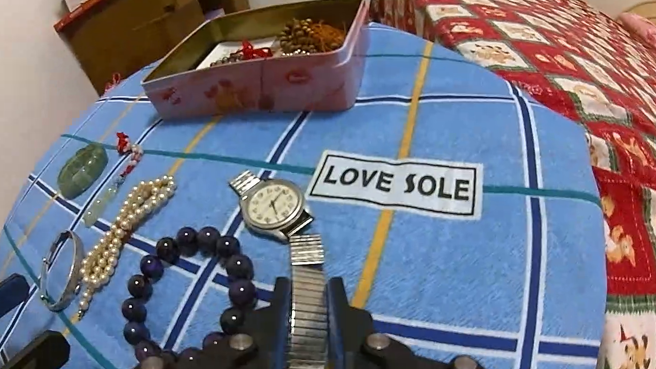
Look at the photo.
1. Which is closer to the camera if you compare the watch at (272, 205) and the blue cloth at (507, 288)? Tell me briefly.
The closer one is the blue cloth.
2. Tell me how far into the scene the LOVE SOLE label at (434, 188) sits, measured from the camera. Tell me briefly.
It's roughly 14.3 cm from the lens.
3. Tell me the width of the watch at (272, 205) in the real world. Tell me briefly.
Probably around 3.6 cm.
